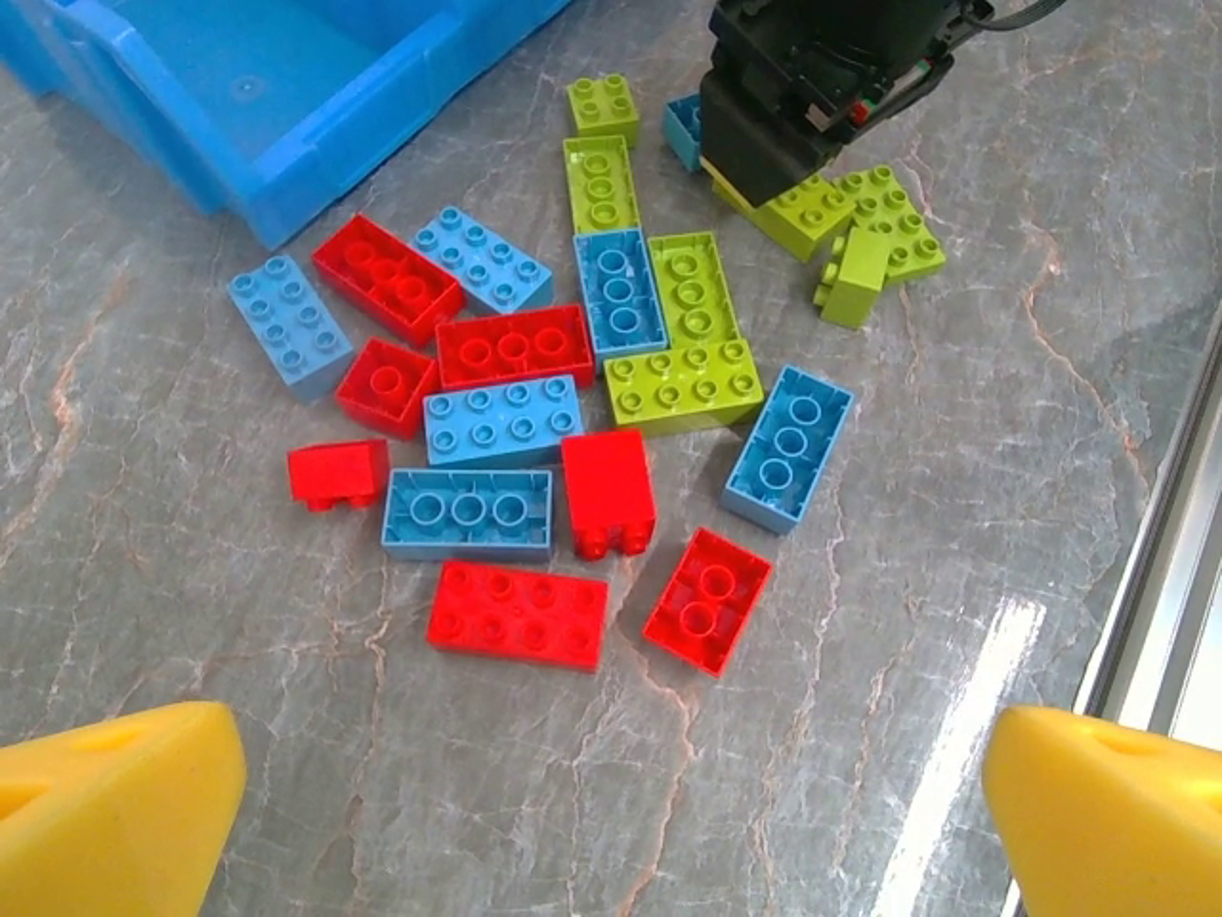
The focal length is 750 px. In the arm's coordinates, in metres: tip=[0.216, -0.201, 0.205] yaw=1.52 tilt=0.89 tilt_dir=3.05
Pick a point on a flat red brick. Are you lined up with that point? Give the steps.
Flat red brick: at (518, 612)
Going straight down, the gripper lands at: (593, 787)
Offset right in the image ≈ -0.028 m
Offset up in the image ≈ 0.059 m
Image right, in the arm's axes = (cos(yaw), sin(yaw)) = (cos(1.52), sin(1.52)) = (0.051, 0.999)
Image up, in the arm's axes = (-sin(yaw), cos(yaw)) = (-0.999, 0.051)
Move = offset right · image right + offset up · image up = -0.028 · (0.051, 0.999) + 0.059 · (-0.999, 0.051) = (-0.060, -0.025) m
New position = tip + move = (0.216, -0.201) + (-0.060, -0.025) = (0.156, -0.226) m
Length of the move = √((-0.060)² + (-0.025)²) = 0.065 m
Lined up (within 0.02 m)? 0.065 ≥ 0.02, so no
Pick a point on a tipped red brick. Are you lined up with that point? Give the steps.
Tipped red brick: at (608, 491)
Going straight down, the gripper lands at: (593, 787)
Offset right in the image ≈ 0.005 m
Offset up in the image ≈ 0.101 m
Image right, in the arm's axes = (cos(yaw), sin(yaw)) = (cos(1.52), sin(1.52)) = (0.051, 0.999)
Image up, in the arm's axes = (-sin(yaw), cos(yaw)) = (-0.999, 0.051)
Move = offset right · image right + offset up · image up = 0.005 · (0.051, 0.999) + 0.101 · (-0.999, 0.051) = (-0.101, 0.010) m
New position = tip + move = (0.216, -0.201) + (-0.101, 0.010) = (0.115, -0.191) m
Length of the move = √((-0.101)² + 0.010²) = 0.101 m
Lined up (within 0.02 m)? 0.101 ≥ 0.02, so no
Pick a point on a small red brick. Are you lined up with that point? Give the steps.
Small red brick: at (707, 602)
Going straight down, the gripper lands at: (593, 787)
Offset right in the image ≈ 0.042 m
Offset up in the image ≈ 0.062 m
Image right, in the arm's axes = (cos(yaw), sin(yaw)) = (cos(1.52), sin(1.52)) = (0.051, 0.999)
Image up, in the arm's axes = (-sin(yaw), cos(yaw)) = (-0.999, 0.051)
Move = offset right · image right + offset up · image up = 0.042 · (0.051, 0.999) + 0.062 · (-0.999, 0.051) = (-0.060, 0.045) m
New position = tip + move = (0.216, -0.201) + (-0.060, 0.045) = (0.156, -0.156) m
Length of the move = √((-0.060)² + 0.045²) = 0.075 m
Lined up (within 0.02 m)? 0.075 ≥ 0.02, so no
